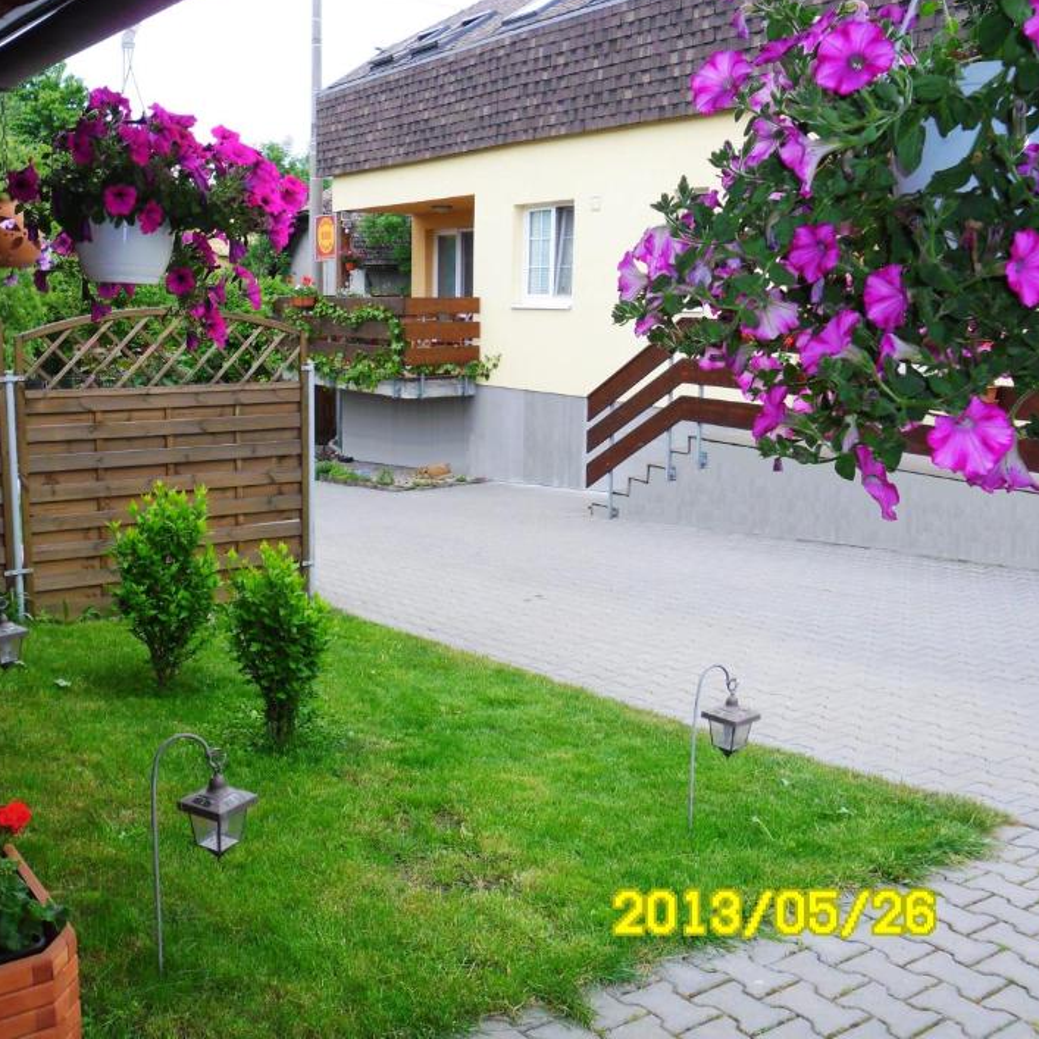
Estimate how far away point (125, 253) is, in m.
3.885
